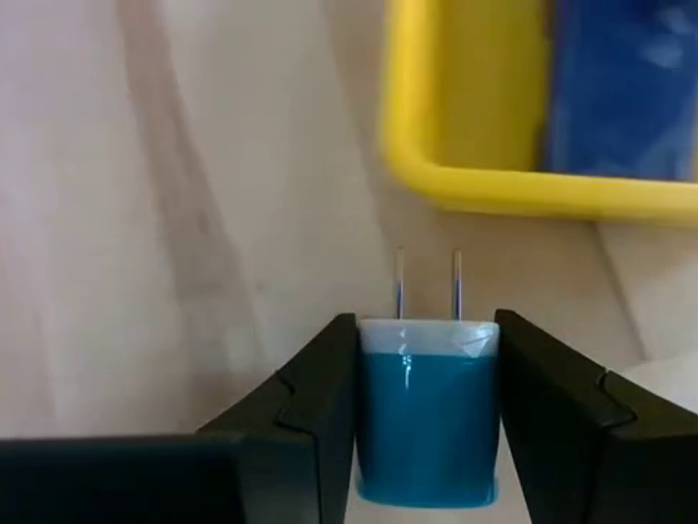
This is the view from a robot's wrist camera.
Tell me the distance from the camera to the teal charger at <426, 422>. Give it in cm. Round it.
9 cm.
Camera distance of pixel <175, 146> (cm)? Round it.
13 cm.
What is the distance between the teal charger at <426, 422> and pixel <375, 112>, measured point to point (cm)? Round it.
8 cm.
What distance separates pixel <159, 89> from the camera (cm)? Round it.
13 cm.
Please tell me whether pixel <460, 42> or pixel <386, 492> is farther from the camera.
Pixel <460, 42>.
